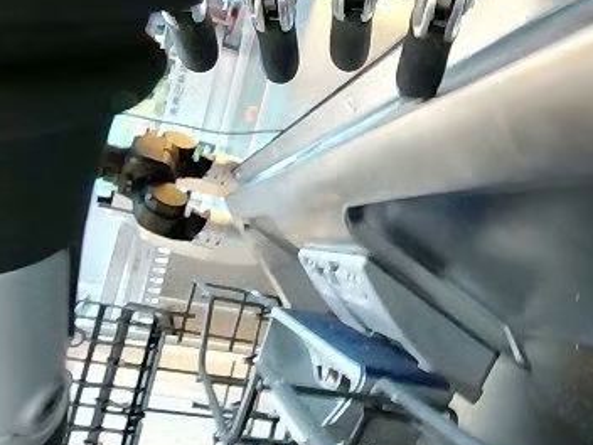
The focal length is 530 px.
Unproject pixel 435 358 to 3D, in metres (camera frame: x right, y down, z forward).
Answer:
(0.062, 0.061, 0.243)

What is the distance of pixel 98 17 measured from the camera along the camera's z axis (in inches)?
2.11

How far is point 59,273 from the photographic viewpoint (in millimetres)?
72

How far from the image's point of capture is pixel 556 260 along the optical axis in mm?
242

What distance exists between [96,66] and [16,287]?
3.1 centimetres

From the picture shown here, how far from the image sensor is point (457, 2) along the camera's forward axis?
0.355 feet

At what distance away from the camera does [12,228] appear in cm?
6.2

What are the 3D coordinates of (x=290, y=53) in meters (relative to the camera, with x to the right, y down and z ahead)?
(-0.002, -0.045, 0.140)

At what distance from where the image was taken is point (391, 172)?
0.189 meters

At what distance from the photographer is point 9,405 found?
3.22 inches

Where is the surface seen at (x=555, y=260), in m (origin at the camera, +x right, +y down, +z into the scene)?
(0.115, 0.017, 0.243)

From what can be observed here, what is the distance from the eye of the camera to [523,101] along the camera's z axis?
0.128 m

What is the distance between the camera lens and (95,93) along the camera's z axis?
5.7 centimetres

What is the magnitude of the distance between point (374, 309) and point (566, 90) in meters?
0.166

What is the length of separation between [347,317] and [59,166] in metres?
0.255
